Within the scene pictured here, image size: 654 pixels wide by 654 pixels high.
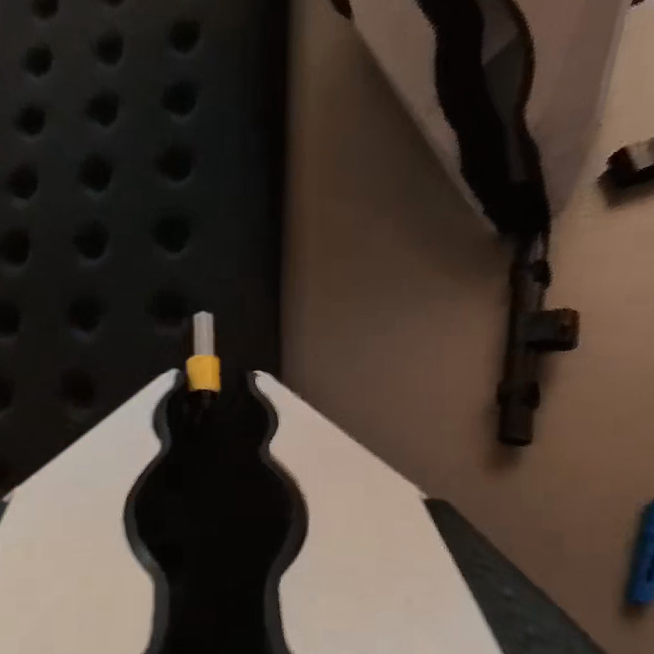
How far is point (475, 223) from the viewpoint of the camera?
0.189m

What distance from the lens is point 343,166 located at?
7.88 inches

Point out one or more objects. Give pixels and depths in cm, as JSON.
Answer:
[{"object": "yellow connector", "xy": [203, 372], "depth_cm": 13.7}]

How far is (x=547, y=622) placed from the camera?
0.076 m

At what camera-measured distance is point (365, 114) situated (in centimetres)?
20.7

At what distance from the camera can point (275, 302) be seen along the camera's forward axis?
0.174 m

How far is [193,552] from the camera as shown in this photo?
0.450 ft

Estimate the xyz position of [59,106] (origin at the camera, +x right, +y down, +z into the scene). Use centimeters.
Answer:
(-8.1, -6.3, 19.1)

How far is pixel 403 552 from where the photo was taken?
3.32 inches

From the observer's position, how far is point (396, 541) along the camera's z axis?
8.6 cm
